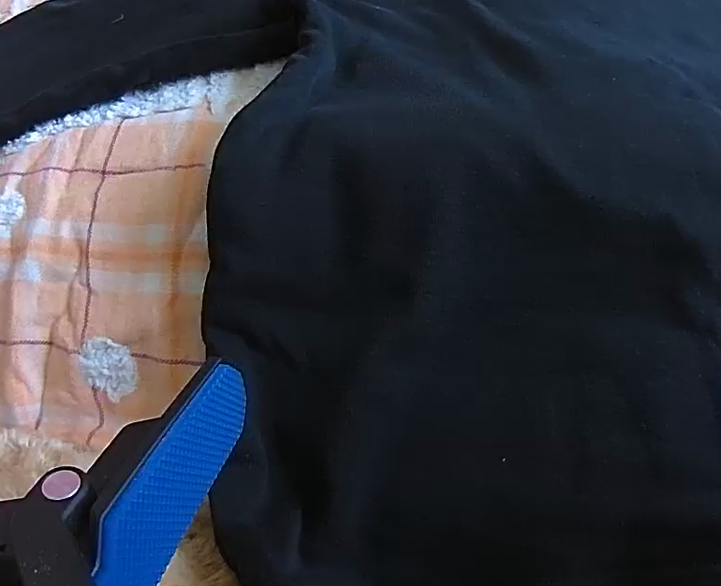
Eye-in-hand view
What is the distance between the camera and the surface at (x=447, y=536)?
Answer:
About 16.9 cm.
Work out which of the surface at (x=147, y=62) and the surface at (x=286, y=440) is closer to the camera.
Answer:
The surface at (x=286, y=440).
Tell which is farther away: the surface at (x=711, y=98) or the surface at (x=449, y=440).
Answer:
The surface at (x=711, y=98).
